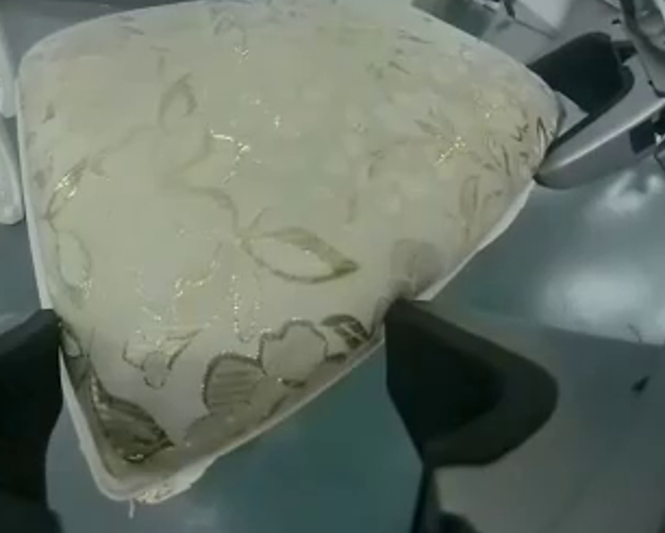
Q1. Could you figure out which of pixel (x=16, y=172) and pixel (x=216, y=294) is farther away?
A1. pixel (x=16, y=172)

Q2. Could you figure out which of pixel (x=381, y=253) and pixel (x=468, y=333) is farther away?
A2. pixel (x=381, y=253)

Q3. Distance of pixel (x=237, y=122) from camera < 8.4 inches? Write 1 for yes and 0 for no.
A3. 1

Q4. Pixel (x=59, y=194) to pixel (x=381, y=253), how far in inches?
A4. 4.4 inches

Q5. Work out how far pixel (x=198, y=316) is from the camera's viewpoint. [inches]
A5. 3.6 inches

